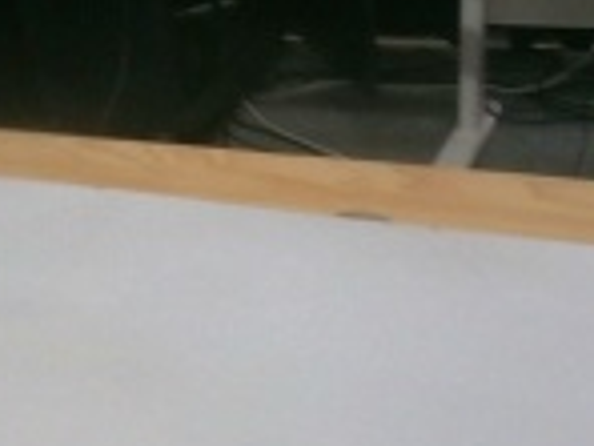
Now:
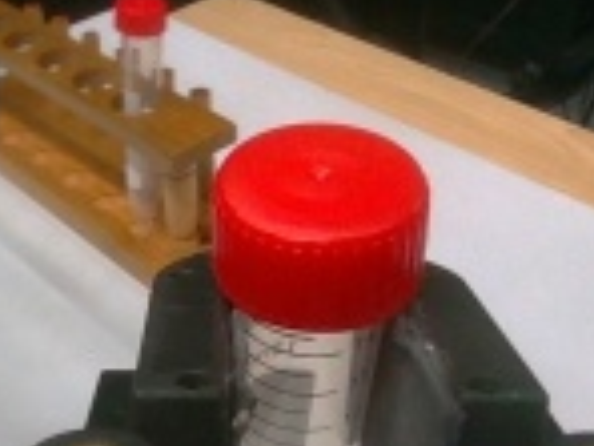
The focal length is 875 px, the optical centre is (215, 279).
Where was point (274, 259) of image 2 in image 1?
moved
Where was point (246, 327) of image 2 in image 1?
moved
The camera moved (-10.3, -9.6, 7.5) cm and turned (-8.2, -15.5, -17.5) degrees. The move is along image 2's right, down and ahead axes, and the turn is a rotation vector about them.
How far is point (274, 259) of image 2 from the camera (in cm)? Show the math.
In image 1: it moved, so can't triangulate
Depth by eye ~ 7.8 cm
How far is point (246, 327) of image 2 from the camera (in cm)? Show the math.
In image 1: it moved, so can't triangulate
Depth by eye ~ 8.4 cm
